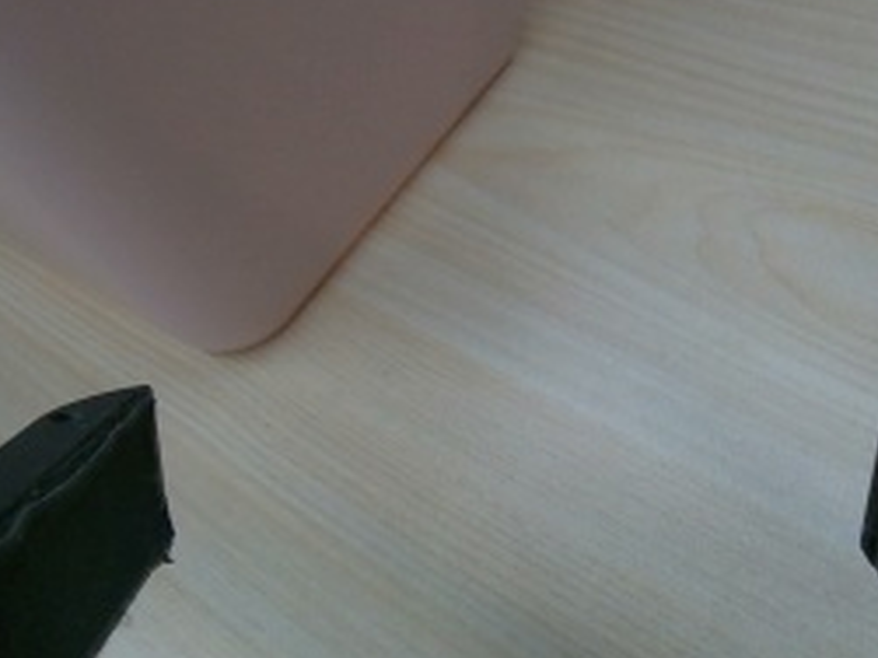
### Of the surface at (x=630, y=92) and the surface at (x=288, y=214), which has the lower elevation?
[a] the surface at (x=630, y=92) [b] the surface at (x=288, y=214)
[a] the surface at (x=630, y=92)

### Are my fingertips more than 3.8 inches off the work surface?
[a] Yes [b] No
[b] No

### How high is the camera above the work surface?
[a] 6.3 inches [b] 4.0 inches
[a] 6.3 inches

